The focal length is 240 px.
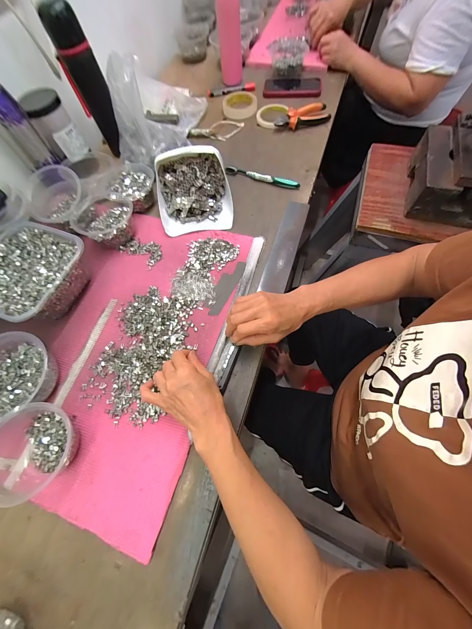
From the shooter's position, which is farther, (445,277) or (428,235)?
(428,235)

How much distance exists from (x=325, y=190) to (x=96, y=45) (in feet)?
3.951

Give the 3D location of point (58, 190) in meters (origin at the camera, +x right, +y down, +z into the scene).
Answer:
(-0.378, -0.264, 0.501)

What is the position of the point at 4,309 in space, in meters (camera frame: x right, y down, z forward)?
(-0.370, -0.009, 0.377)

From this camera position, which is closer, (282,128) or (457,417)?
(457,417)

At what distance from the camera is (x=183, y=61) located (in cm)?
82.3

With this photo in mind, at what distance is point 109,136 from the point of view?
23.29 inches

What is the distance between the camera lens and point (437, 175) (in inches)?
18.65

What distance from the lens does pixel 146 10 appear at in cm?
78.7

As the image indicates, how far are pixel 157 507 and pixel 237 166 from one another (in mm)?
676

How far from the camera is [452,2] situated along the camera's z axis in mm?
570

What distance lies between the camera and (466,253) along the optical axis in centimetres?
28.4

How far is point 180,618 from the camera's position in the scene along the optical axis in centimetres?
27.8

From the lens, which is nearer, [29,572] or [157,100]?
[29,572]

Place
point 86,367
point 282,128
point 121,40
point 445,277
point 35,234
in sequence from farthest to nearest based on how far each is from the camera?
point 121,40 > point 282,128 > point 35,234 > point 86,367 > point 445,277

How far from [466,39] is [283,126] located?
1.579 feet

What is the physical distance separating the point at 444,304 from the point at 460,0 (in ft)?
2.760

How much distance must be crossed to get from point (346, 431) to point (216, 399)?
24.1cm

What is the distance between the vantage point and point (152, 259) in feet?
1.564

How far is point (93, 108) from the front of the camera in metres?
0.538

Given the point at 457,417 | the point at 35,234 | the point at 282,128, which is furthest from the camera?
the point at 282,128

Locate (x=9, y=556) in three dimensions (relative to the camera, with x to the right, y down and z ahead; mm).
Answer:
(-303, 322, 314)

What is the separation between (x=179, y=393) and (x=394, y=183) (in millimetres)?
678
